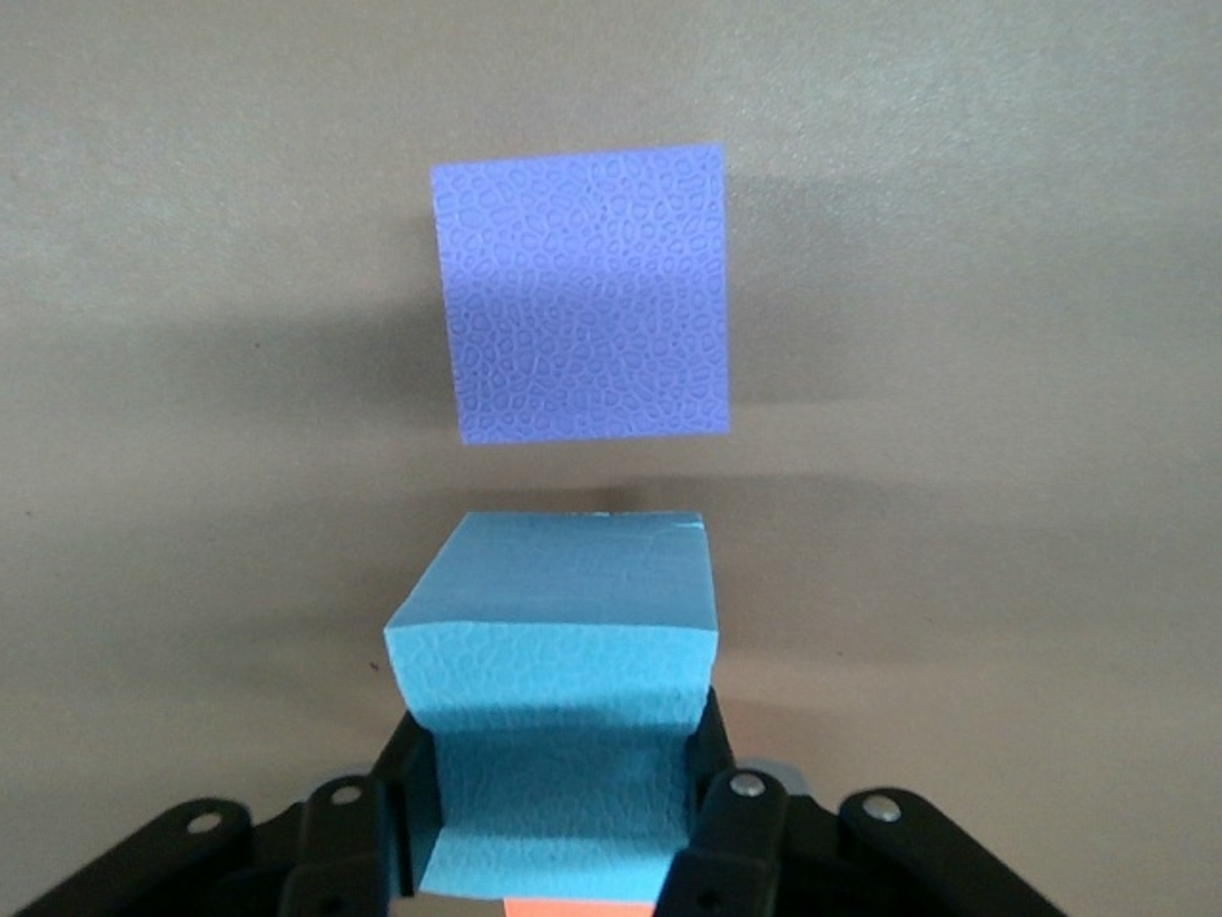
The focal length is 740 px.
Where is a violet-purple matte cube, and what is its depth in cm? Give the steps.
Location: (583, 293)
Endpoints: (577, 155), (591, 437)
Span in the image = sqrt((591 - 577)^2 + (437 - 155)^2) = 282 px
Actual span ≈ 5.7 cm
Distance = focal length * actual span / span in the image = 740 * 5.7 / 282 = 15.0 cm
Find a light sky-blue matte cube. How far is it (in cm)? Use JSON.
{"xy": [556, 631], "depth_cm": 12.7}
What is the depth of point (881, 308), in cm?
20.8
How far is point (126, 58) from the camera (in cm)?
20.3
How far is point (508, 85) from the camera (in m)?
0.198
